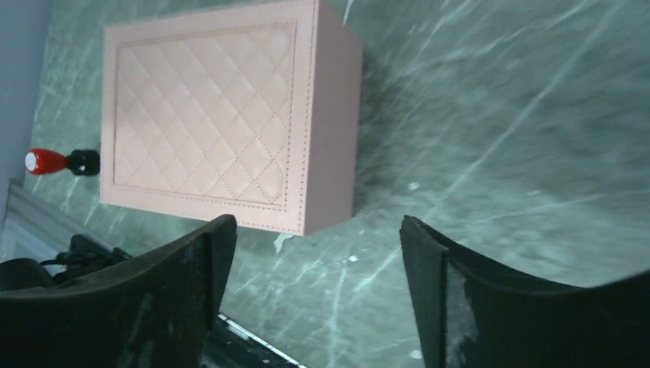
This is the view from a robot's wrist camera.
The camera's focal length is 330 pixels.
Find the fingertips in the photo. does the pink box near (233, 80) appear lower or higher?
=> Higher
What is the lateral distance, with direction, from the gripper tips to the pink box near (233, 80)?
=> 72 millimetres to the left
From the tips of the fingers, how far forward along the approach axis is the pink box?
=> About 147 millimetres
